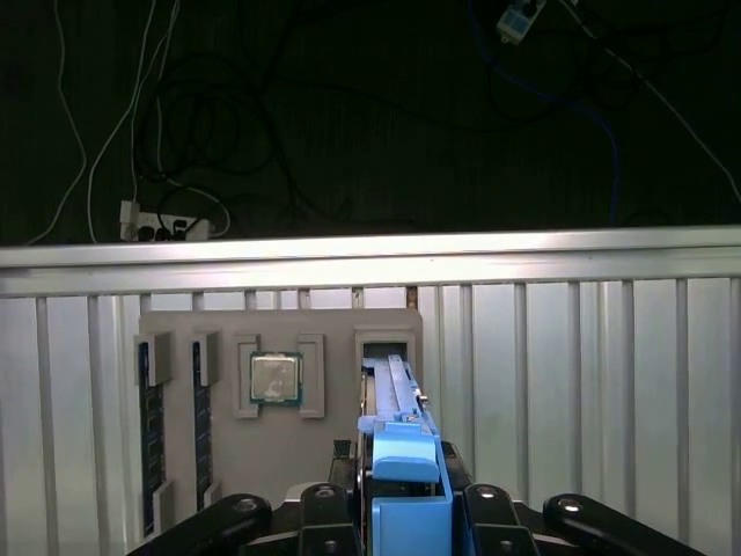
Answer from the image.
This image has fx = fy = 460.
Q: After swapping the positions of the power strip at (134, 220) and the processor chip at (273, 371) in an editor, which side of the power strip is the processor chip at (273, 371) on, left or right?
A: Left
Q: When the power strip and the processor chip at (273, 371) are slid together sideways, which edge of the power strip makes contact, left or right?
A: Right
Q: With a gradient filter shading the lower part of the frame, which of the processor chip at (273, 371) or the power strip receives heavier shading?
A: The processor chip
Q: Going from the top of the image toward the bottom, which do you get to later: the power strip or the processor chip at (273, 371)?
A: The processor chip
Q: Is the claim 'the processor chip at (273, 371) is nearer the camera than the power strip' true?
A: Yes
